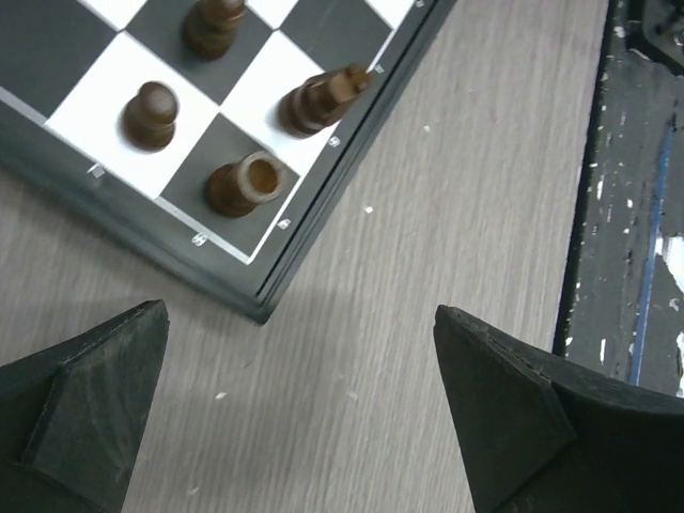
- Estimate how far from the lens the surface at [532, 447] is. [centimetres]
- Approximately 8.9 centimetres.
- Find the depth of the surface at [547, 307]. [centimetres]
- Approximately 25.2 centimetres.
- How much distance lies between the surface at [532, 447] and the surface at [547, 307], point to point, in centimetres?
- Approximately 17.8 centimetres.
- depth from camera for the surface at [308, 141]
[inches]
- Approximately 6.3 inches.
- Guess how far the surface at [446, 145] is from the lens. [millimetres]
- Approximately 219 millimetres.
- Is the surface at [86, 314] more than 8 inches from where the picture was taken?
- Nope.
